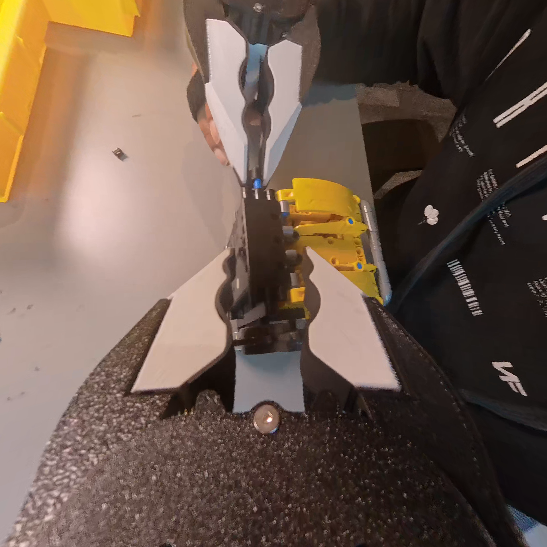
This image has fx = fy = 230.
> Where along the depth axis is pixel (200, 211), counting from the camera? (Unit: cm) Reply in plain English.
Pixel (200, 211) sits 24.9 cm from the camera.
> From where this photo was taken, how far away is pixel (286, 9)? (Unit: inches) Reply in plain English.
From the lens, pixel (286, 9) is about 6.0 in away.
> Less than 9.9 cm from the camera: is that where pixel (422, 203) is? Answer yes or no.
No
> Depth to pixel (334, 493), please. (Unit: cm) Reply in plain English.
From the lens, pixel (334, 493) is about 4.2 cm away.
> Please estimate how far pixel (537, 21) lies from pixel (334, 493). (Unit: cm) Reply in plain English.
The vector from pixel (537, 21) to pixel (334, 493) has a length of 31.7 cm.
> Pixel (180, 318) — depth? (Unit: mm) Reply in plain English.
The depth of pixel (180, 318) is 84 mm.
